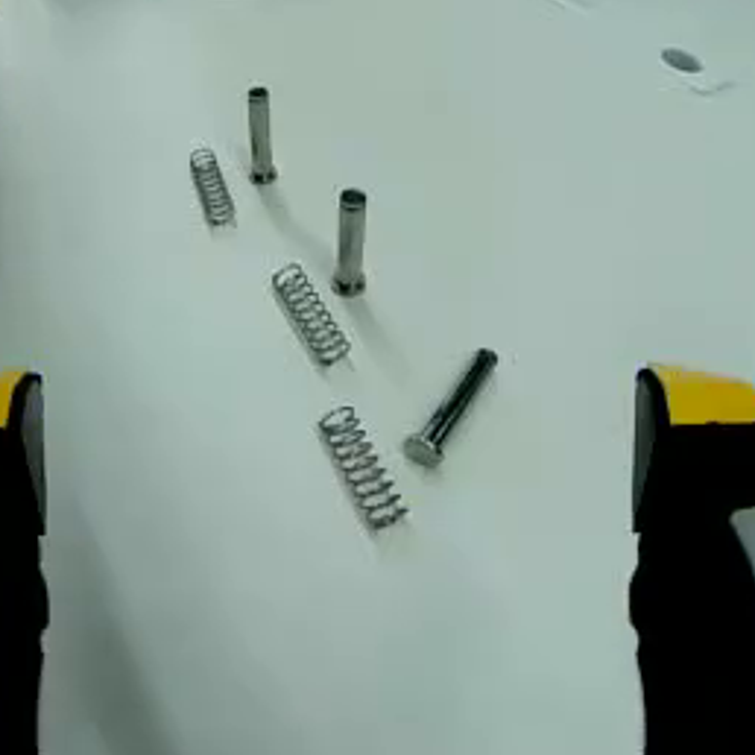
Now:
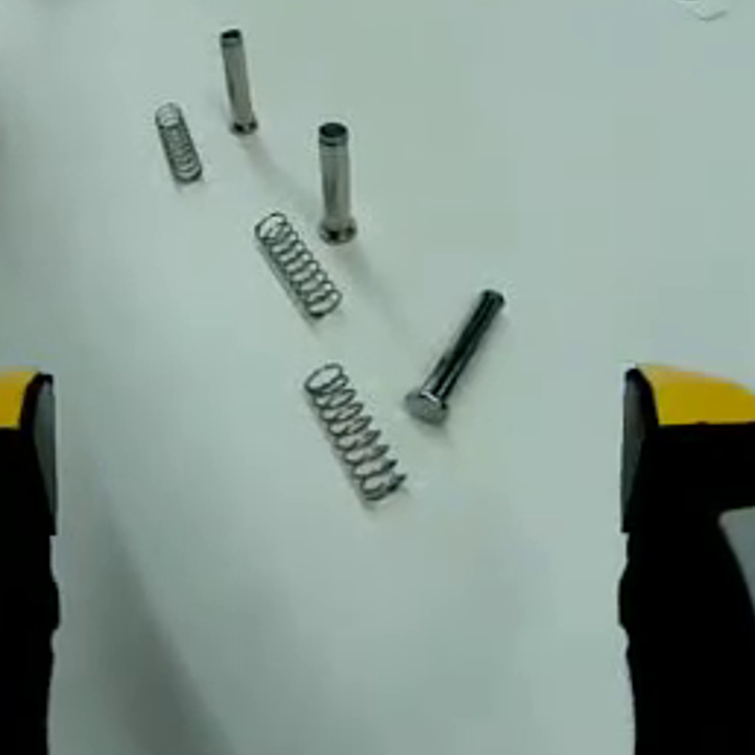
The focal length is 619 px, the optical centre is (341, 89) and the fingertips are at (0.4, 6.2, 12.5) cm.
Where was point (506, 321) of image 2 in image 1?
[498, 378]
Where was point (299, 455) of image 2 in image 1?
[307, 488]
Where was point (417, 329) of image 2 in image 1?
[417, 379]
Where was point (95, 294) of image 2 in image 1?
[115, 324]
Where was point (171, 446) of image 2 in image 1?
[187, 471]
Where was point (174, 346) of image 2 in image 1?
[191, 380]
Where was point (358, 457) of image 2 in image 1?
[366, 491]
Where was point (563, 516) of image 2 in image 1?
[548, 557]
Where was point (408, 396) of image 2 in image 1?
[406, 440]
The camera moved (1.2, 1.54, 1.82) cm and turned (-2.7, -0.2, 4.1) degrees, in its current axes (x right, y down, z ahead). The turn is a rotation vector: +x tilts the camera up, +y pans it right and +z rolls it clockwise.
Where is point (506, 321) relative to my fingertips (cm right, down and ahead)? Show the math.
In image 1: (498, 378)
Lens distortion: too large to triangulate
Estimated depth ≈ 22.7 cm
Right of the camera ≈ 6.6 cm
Down from the camera ≈ 9.2 cm
From the fingertips = (right, down, depth) - fingertips = (6.6, 9.2, 22.7) - (0.4, 6.2, 12.5) = (6.2, 3.0, 10.2) cm
Between the fingers? no
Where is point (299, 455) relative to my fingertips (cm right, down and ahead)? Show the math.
In image 1: (307, 488)
Lens distortion: too large to triangulate
Estimated depth ≈ 18.5 cm
Right of the camera ≈ -1.4 cm
Down from the camera ≈ 12.5 cm
From the fingertips = (right, down, depth) - fingertips = (-1.4, 12.5, 18.5) - (0.4, 6.2, 12.5) = (-1.8, 6.3, 6.0) cm
Between the fingers? no
